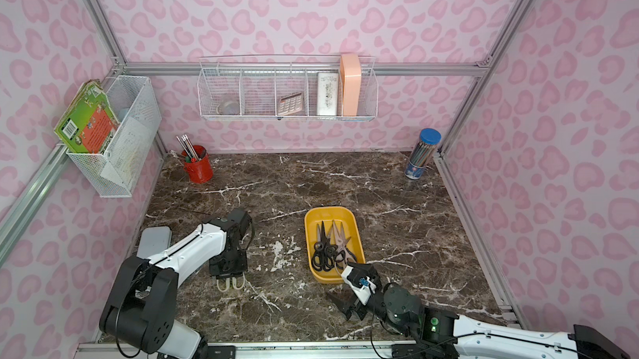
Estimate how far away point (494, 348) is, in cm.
53.1
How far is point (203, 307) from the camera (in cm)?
84.2
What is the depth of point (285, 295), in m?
0.863
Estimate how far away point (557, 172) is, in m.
0.763
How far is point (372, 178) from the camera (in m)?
1.146
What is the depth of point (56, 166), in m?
0.668
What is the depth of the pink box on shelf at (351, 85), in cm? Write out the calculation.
Edges: (351, 54), (351, 116)
Actual span: about 18.3 cm
Span in pixels = 116 - 54 = 62 px
Focal length: about 290 px
Distance = focal length * actual span / span in pixels = 290 * 18.3 / 62 = 85.6 cm
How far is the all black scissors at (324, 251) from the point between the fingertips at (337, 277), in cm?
14.4
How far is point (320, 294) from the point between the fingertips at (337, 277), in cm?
12.3
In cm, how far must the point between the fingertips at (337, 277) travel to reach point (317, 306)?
13.3
